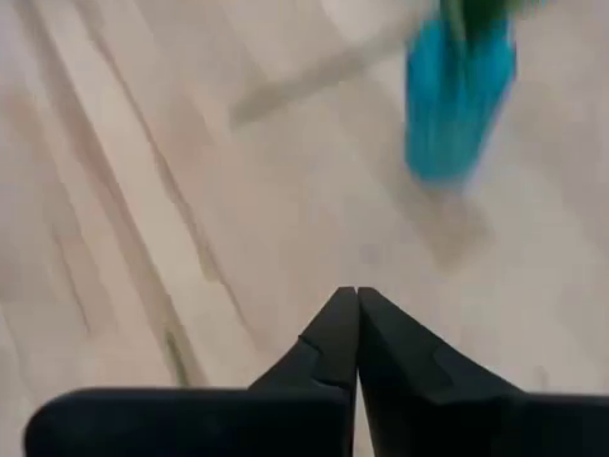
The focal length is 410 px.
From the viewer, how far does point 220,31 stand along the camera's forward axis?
386mm

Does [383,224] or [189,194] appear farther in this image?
[189,194]

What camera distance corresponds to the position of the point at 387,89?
1.098 ft

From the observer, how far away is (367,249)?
1.004ft

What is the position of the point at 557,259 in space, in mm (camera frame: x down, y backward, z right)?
(21, -275, 175)

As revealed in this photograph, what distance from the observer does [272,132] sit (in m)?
0.348

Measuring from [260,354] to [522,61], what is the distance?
0.304 meters

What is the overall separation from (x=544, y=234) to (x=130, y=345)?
0.323m

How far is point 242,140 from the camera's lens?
35.2 centimetres

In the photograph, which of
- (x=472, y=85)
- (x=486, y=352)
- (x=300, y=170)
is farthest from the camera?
(x=300, y=170)

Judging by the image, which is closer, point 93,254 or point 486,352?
point 486,352

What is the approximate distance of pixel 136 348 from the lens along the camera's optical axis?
12.88 inches

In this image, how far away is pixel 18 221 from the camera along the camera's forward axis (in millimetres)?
383

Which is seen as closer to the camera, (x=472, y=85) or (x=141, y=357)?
(x=472, y=85)

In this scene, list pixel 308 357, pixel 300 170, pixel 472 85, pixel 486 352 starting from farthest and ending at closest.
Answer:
pixel 300 170, pixel 486 352, pixel 472 85, pixel 308 357

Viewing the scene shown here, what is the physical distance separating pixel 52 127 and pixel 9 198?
0.078 metres

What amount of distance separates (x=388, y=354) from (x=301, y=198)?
0.260 m

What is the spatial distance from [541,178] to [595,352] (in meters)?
0.123

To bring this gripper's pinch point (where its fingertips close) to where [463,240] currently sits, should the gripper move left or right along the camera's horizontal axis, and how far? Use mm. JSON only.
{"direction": "right", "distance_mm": 100}

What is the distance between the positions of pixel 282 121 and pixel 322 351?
0.990ft

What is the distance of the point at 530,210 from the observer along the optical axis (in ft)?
0.941

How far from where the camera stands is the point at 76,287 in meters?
0.353

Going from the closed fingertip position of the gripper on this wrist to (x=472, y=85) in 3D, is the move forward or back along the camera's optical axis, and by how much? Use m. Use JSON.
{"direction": "forward", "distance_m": 0.093}

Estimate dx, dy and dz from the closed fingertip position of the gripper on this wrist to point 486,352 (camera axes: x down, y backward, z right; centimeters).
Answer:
(6.4, -16.3, 10.8)

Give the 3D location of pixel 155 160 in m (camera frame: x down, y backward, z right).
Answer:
(-0.060, -0.366, -0.131)

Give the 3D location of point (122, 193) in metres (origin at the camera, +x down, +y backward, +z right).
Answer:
(-0.031, -0.366, -0.159)

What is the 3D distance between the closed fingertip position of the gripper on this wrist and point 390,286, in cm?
19.4
